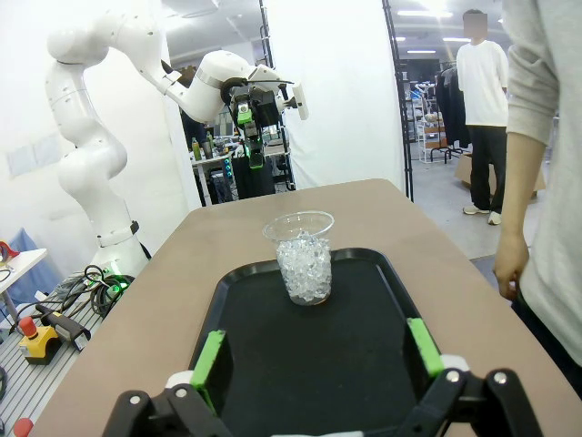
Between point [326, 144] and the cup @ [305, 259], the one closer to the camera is the cup @ [305, 259].
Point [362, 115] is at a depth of 240.2 cm.
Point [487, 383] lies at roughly 8.4 cm from the camera.
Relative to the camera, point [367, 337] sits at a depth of 35.4 cm.
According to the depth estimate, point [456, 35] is 493.6 cm from the camera.
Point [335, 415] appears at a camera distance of 26.2 cm.
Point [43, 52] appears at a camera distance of 152.3 cm.
